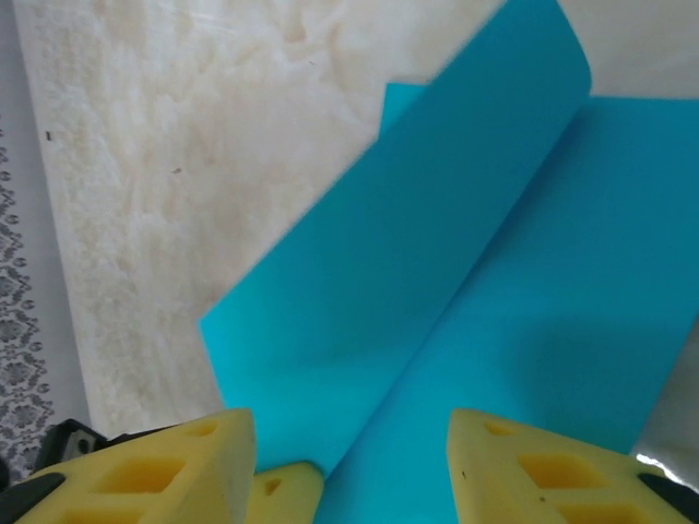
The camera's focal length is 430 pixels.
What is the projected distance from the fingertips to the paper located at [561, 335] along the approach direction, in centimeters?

1.4 centimetres.

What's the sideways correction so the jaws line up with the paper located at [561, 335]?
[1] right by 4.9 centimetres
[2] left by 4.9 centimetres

1

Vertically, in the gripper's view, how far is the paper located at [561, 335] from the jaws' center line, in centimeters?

Up by 1.4 centimetres.

